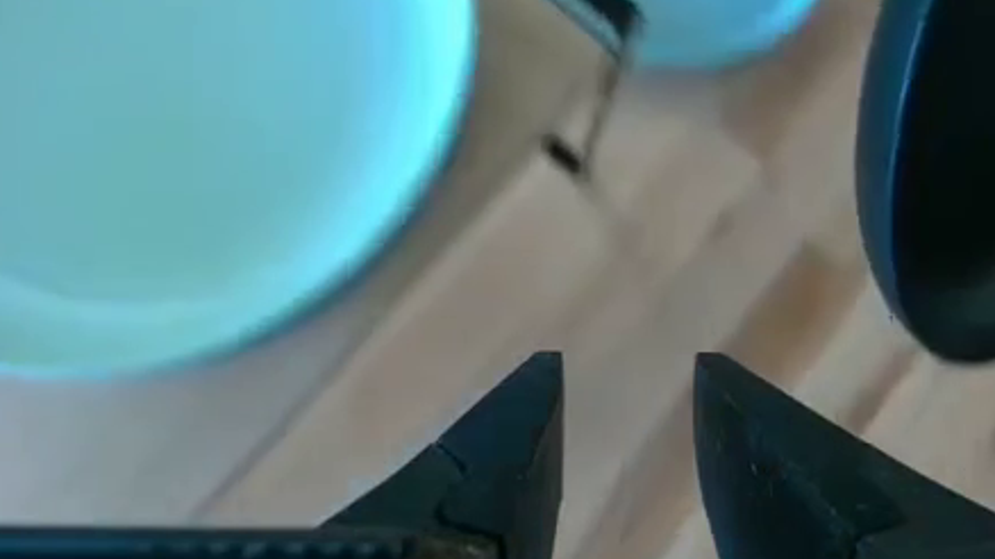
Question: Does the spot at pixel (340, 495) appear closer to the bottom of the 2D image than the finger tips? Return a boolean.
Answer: true

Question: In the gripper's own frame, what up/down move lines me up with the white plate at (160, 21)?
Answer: 47 millimetres up

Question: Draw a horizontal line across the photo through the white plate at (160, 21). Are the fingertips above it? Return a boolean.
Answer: false

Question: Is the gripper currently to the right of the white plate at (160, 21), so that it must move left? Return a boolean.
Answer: true

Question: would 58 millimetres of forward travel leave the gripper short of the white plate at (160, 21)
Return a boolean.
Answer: true

